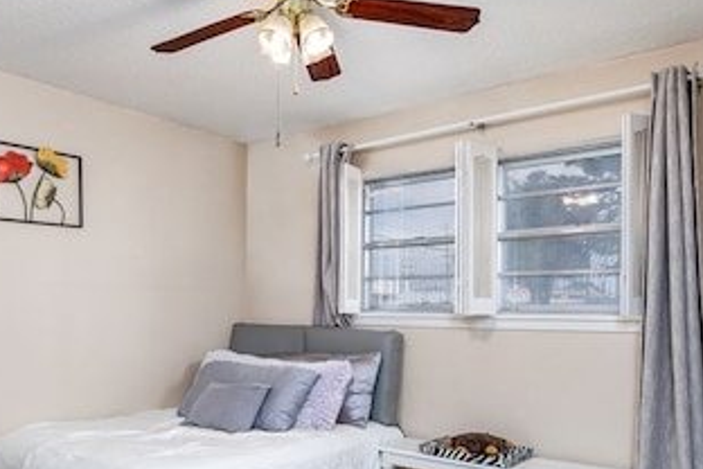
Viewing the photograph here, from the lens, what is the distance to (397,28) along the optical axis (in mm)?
2952

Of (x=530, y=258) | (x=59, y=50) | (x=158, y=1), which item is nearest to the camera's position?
(x=158, y=1)

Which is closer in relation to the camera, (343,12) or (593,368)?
(343,12)

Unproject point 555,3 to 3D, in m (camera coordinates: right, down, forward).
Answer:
(0.80, -0.91, 2.80)

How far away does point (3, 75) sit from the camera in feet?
11.0

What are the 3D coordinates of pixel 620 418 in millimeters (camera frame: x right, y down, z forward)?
(1295, 905, 3192)

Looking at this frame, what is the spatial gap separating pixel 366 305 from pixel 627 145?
1.78 meters

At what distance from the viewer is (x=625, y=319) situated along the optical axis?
320 centimetres

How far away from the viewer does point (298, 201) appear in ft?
14.8

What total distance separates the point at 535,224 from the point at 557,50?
0.89 m

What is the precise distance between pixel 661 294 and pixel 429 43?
1547 mm

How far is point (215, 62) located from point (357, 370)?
1832 millimetres

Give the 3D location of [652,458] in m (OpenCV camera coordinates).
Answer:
(1.33, 1.01, 2.93)

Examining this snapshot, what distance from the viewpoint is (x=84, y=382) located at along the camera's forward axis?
356 cm

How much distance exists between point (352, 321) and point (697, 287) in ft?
6.32

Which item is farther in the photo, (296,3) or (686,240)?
(686,240)

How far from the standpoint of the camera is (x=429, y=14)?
2.23m

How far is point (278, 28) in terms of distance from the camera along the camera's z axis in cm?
225

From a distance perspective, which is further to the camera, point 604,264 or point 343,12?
point 604,264

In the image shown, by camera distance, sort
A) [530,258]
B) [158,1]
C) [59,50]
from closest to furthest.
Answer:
[158,1], [59,50], [530,258]

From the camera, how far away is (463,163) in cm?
357

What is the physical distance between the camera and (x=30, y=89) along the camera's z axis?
11.4 feet

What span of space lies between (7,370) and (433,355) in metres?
2.37
